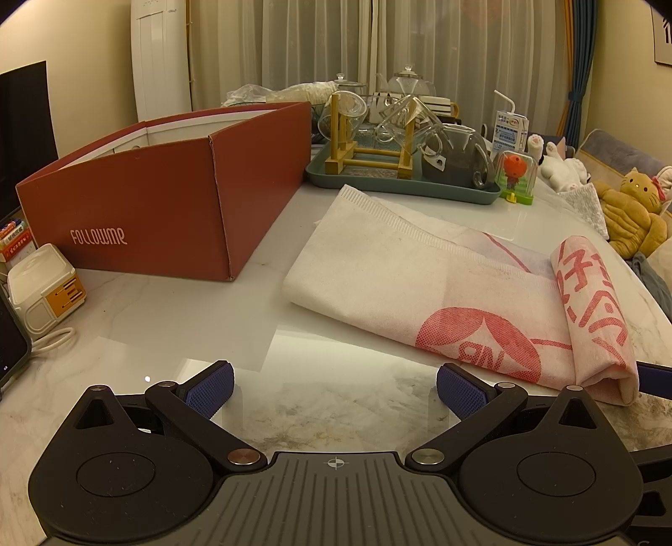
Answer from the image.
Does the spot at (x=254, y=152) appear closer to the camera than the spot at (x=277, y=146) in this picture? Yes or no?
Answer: yes
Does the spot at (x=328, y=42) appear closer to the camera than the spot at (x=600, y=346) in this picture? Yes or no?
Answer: no
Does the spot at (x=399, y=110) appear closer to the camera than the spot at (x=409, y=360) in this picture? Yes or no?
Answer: no
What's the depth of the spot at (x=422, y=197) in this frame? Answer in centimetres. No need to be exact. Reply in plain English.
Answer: About 35 centimeters.
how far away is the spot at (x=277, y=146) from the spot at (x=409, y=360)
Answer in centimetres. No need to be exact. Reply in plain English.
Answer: ~22 centimeters
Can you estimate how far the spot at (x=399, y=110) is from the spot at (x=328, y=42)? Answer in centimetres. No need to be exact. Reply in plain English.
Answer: I get 326 centimeters.
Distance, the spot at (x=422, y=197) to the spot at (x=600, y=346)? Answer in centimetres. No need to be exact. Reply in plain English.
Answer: Close to 27 centimeters.
